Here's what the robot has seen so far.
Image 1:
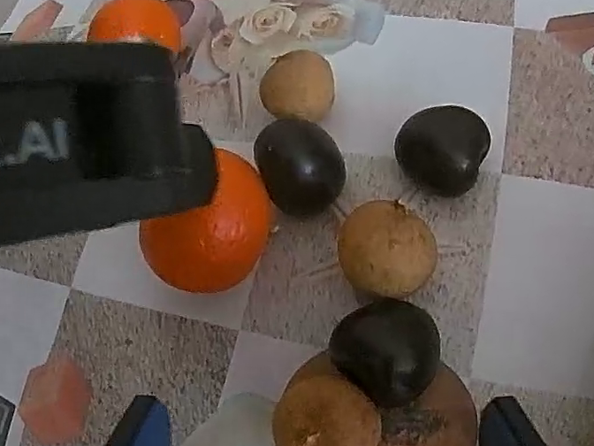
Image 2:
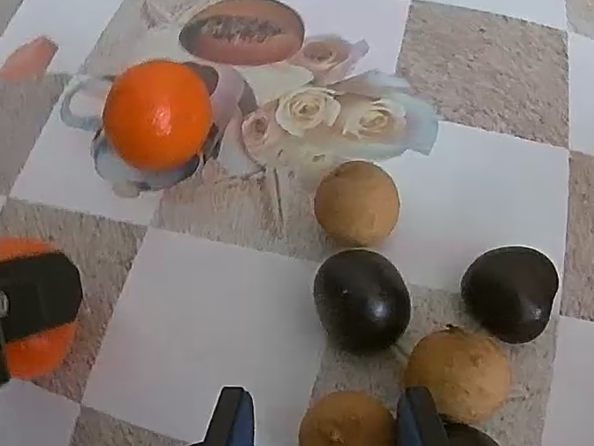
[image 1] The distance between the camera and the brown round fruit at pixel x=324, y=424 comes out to 12 cm.
